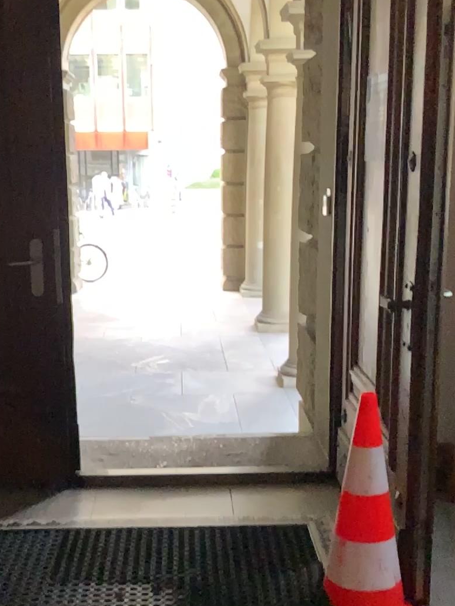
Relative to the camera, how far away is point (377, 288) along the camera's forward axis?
310 centimetres

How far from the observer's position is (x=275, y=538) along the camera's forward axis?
364cm

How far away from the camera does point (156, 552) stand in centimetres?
351

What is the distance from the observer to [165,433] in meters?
4.59

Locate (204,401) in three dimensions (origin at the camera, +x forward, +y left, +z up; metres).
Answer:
(4.84, 0.12, -0.51)

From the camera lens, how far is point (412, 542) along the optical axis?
3.04 meters

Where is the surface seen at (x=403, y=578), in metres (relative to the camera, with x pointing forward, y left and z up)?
(3.04, -0.58, -0.90)

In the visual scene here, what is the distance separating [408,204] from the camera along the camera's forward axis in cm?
291

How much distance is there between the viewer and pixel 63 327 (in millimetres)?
4205

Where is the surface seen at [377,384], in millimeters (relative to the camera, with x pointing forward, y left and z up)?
(3026, -480, -263)

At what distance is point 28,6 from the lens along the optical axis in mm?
3848

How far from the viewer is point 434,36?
2.75 meters
